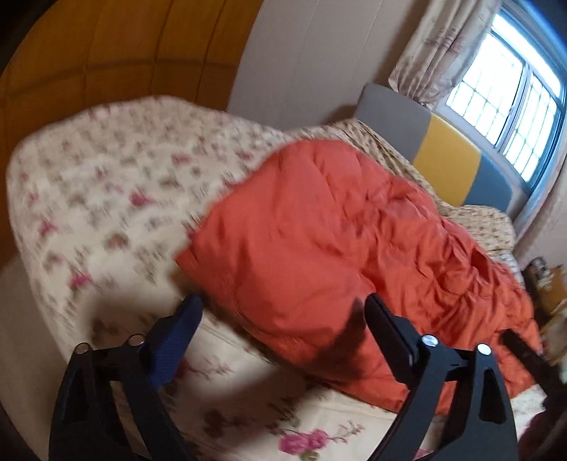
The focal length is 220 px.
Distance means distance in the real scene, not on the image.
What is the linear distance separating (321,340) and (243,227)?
0.071 meters

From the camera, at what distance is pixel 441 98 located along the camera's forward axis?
82.3 cm

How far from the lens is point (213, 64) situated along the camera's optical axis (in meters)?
1.047

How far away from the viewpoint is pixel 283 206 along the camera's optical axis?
12.7 centimetres

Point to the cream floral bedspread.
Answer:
(106,184)

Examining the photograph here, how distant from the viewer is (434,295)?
140mm

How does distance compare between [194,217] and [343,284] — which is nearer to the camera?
[343,284]

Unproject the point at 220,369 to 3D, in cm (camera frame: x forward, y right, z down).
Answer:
(11.4, -3.9, 8.2)

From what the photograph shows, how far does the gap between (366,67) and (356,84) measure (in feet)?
0.474

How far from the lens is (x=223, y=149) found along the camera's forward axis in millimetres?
351

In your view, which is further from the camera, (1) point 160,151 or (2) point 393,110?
(2) point 393,110

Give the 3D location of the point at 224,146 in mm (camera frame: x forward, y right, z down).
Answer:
(362, -107, -164)

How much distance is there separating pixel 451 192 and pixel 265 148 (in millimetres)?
1035

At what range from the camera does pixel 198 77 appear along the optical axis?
3.341 ft

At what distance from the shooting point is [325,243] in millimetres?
135

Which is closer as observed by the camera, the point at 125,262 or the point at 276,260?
the point at 276,260

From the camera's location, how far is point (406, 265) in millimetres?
149

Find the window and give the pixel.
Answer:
[510, 106]

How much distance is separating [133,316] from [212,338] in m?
0.058
